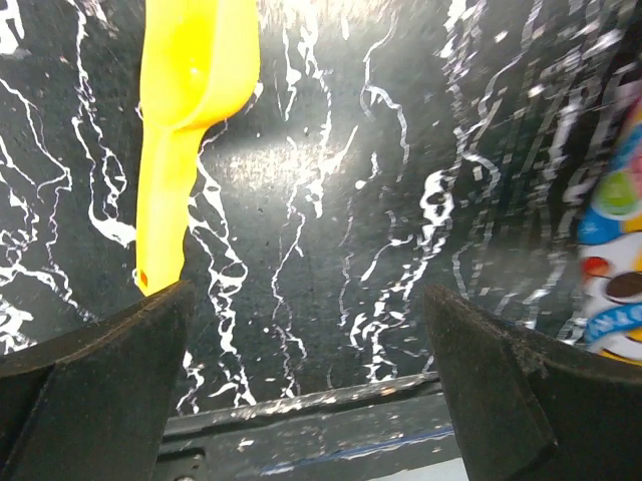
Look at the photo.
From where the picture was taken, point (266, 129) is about 24 cm away.
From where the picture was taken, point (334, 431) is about 39 cm away.
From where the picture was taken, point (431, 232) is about 30 cm away.
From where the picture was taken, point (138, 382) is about 10 cm away.
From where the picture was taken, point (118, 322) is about 10 cm away.
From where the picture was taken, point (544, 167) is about 30 cm away.
